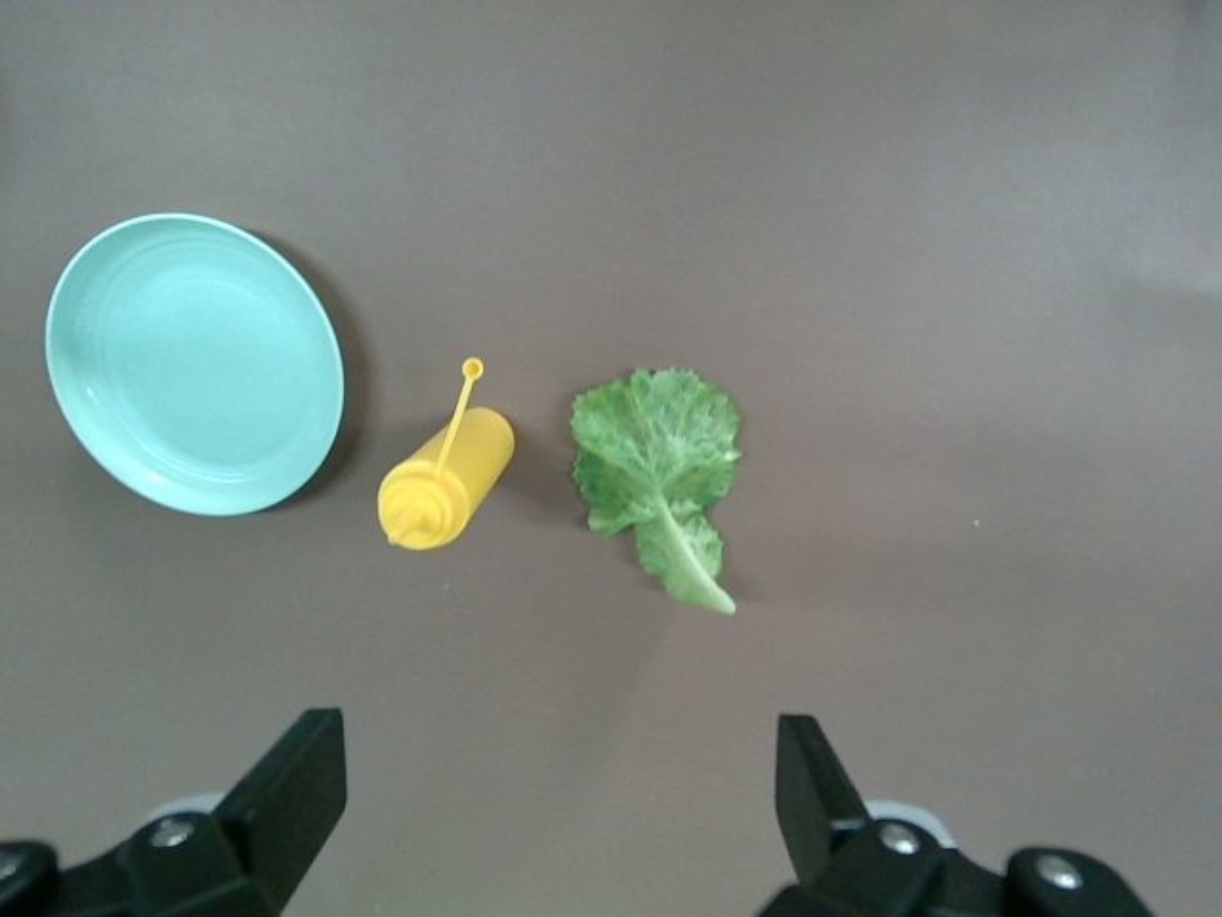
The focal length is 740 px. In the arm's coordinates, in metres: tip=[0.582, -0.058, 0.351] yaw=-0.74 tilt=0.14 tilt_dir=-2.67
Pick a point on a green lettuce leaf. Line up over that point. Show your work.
Green lettuce leaf: pixel (655, 434)
Going straight down, the gripper lands at: (617, 429)
Error right in the picture ≈ 0.026 m
Error up in the picture ≈ -0.003 m
Picture right, in the arm's axes = (cos(yaw), sin(yaw)) = (cos(-0.74), sin(-0.74)) = (0.738, -0.674)
Picture up, in the arm's axes = (-sin(yaw), cos(yaw)) = (0.674, 0.738)
Move = error right × picture right + error up × picture up = 0.026 × (0.738, -0.674) + (-0.003) × (0.674, 0.738) = (0.017, -0.020) m
Goal = tip + move = (0.582, -0.058) + (0.017, -0.020) = (0.599, -0.078) m
Length of the move = √(0.017² + (-0.020)²) = 0.026 m
Lined up already (within 0.02 m)? 0.026 ≥ 0.02, so no
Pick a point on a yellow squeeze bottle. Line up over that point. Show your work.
Yellow squeeze bottle: pixel (430, 495)
Going straight down, the gripper lands at: (617, 429)
Error right in the picture ≈ -0.088 m
Error up in the picture ≈ -0.006 m
Picture right, in the arm's axes = (cos(yaw), sin(yaw)) = (cos(-0.74), sin(-0.74)) = (0.738, -0.674)
Picture up, in the arm's axes = (-sin(yaw), cos(yaw)) = (0.674, 0.738)
Move = error right × picture right + error up × picture up = -0.088 × (0.738, -0.674) + (-0.006) × (0.674, 0.738) = (-0.069, 0.055) m
Goal = tip + move = (0.582, -0.058) + (-0.069, 0.055) = (0.513, -0.003) m
Length of the move = √((-0.069)² + 0.055²) = 0.088 m
Lined up already (within 0.02 m)? 0.088 ≥ 0.02, so no
